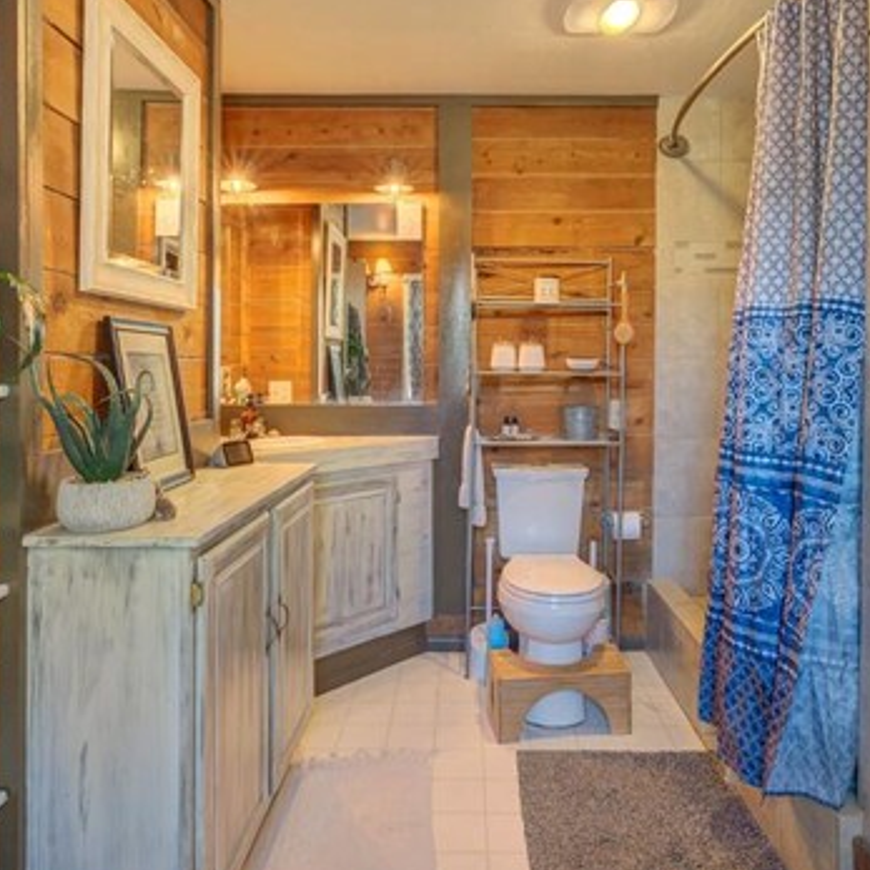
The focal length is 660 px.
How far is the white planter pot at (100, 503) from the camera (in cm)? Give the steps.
Endpoints: (55, 507), (157, 500)
Actual size ≈ 19.9 cm
Size in the image = √((157 - 55)² + (507 - 500)²) = 102 px
Distance from the camera = focal length × actual size / size in the image = 660 × 19.9 / 102 = 128.8 cm
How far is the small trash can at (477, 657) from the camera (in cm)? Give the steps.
Endpoints: (480, 623), (478, 684)
Actual size ≈ 24.4 cm
Size in the image = √((480 - 478)² + (684 - 623)²) = 61 px
Distance from the camera = focal length × actual size / size in the image = 660 × 24.4 / 61 = 264.0 cm
